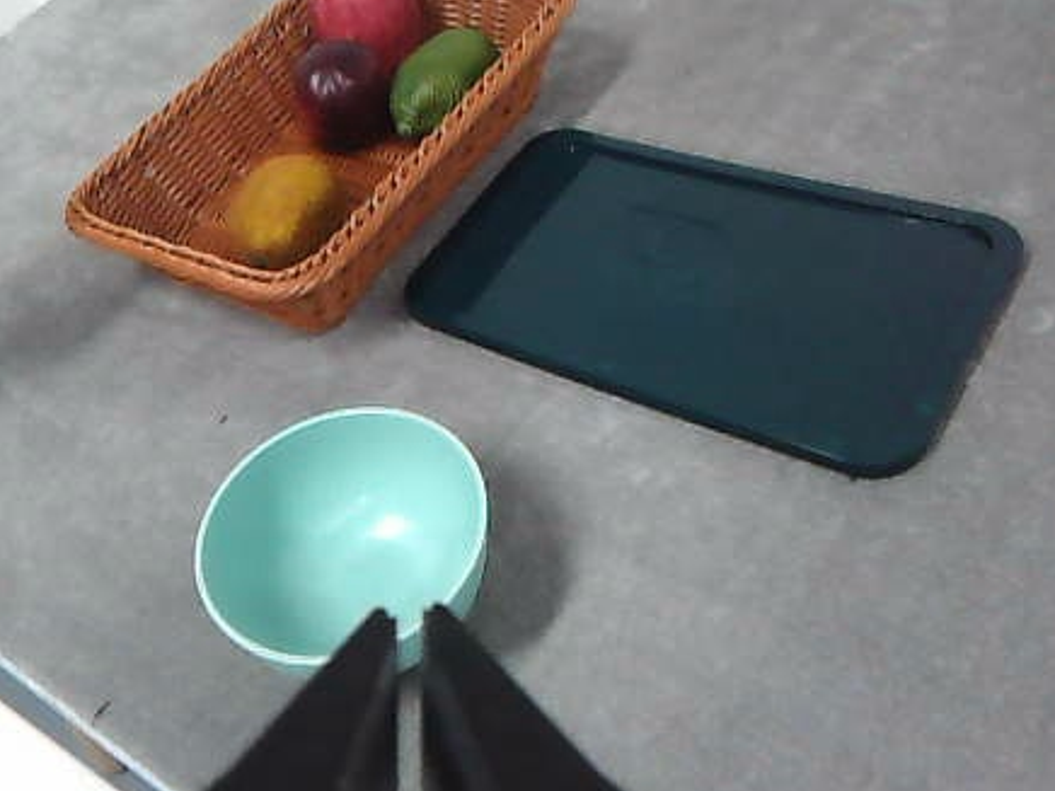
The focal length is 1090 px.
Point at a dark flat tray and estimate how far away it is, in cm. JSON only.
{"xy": [727, 289], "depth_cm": 53.1}
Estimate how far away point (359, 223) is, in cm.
54.8
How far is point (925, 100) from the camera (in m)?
0.593
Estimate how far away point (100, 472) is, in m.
0.557
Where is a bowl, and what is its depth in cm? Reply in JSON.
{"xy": [335, 518], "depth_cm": 47.3}
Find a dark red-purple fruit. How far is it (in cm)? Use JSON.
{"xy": [335, 88], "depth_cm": 63.2}
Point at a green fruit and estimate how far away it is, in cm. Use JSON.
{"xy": [444, 78], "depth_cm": 61.5}
